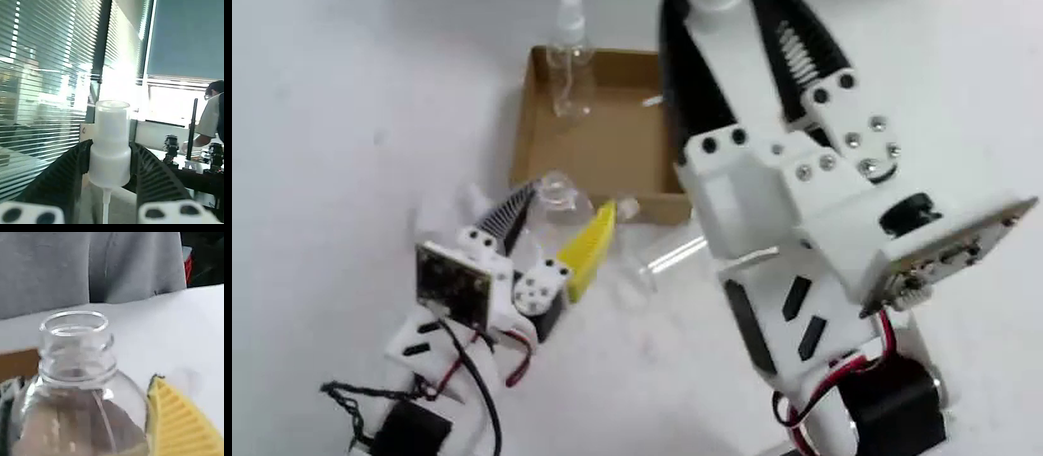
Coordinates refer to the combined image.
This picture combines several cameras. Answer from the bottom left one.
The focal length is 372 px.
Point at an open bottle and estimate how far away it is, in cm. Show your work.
Position in the image: (77, 393)
Endpoints: (20, 408), (146, 408)
Apparent size = 146 - 20 = 126 px
Physical size ≈ 3.5 cm
Distance = focal length · physical size / apparent size = 372 · 3.5 / 126 = 10.3 cm
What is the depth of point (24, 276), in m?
0.50
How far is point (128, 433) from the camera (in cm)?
9.9
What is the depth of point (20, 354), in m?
0.35
